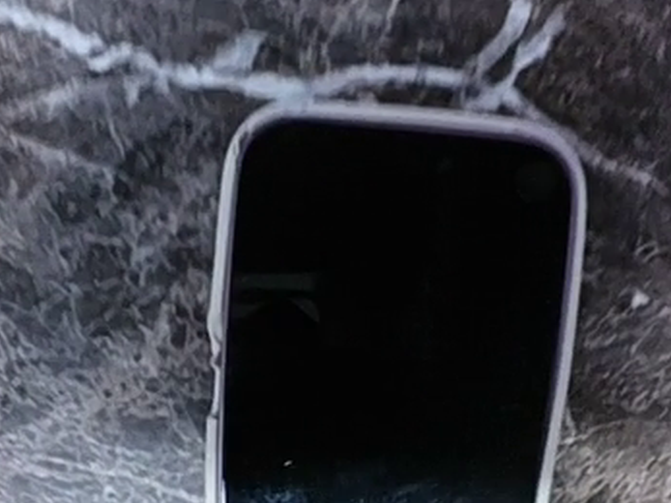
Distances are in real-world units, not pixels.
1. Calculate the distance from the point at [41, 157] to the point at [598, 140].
about 13.3 centimeters
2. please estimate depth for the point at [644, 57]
about 14.2 centimeters
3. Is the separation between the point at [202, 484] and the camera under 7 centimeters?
no
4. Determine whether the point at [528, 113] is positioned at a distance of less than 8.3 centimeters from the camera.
no
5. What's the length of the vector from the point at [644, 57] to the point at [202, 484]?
about 14.8 centimeters
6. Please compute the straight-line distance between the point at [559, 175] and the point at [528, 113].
about 1.7 centimeters
